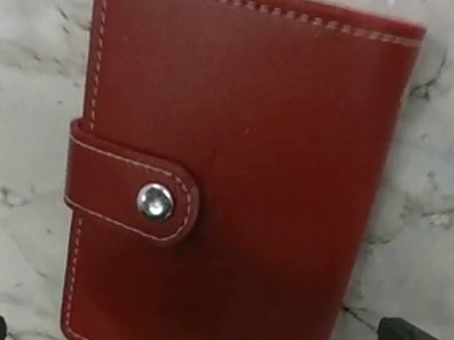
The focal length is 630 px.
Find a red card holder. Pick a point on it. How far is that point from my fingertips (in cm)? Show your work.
Where the fingertips would meet: pixel (190, 335), depth ~ 14.9 cm
Red card holder: pixel (233, 129), depth ~ 14.7 cm
Ahead = object depth - fingertip depth = 14.7 - 14.9 = -0.2 cm
Right of the fingertips ~ 1.0 cm
Down from the fingertips ~ -4.8 cm
Distance = sqrt(ahead**2 + right**2 + down**2) = sqrt((-0.2)**2 + 1.0**2 + (-4.8)**2) = 4.9 cm
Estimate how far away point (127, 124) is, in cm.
15.4
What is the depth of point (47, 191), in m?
0.194
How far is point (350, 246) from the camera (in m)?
0.155
